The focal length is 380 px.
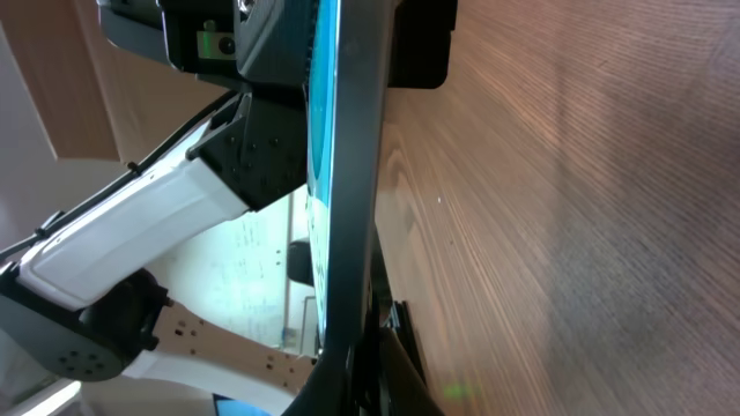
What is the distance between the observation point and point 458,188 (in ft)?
1.382

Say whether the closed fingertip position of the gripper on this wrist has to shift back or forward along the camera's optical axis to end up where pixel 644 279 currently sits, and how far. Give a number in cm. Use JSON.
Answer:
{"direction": "forward", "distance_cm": 9.7}

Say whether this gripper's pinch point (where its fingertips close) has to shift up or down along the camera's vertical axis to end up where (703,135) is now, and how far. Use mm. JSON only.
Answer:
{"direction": "up", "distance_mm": 67}

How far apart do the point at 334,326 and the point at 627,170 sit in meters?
0.204

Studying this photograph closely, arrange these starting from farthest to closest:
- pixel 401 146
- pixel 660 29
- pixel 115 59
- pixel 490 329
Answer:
1. pixel 115 59
2. pixel 401 146
3. pixel 490 329
4. pixel 660 29

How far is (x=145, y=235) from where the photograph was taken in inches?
11.11

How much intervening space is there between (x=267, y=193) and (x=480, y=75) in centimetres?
25.3

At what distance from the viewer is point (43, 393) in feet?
7.164

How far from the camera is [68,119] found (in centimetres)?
79.6

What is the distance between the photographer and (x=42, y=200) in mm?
2036

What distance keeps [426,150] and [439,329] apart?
24.3 cm

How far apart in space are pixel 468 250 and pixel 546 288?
4.87 inches

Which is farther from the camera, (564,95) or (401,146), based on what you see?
(401,146)

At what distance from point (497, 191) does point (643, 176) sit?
0.146 meters

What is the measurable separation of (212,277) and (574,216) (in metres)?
2.836

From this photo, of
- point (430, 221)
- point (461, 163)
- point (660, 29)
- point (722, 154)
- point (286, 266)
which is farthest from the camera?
point (286, 266)

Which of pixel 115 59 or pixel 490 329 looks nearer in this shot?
pixel 490 329

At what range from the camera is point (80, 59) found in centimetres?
73.4

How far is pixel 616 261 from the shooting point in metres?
0.209

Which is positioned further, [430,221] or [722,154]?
[430,221]

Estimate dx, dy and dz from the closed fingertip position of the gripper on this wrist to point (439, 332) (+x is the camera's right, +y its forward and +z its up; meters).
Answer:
(0.089, 0.357, -0.116)

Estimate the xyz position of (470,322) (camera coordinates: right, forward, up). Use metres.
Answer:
(0.104, 0.376, -0.116)

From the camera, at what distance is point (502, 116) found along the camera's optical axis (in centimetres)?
33.8

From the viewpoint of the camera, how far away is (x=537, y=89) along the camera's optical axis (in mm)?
290

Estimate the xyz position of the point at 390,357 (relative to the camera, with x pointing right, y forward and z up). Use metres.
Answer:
(0.005, 0.074, -0.030)

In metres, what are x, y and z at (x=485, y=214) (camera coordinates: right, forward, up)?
(0.114, 0.359, -0.007)

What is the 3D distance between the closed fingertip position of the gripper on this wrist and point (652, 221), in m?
0.176
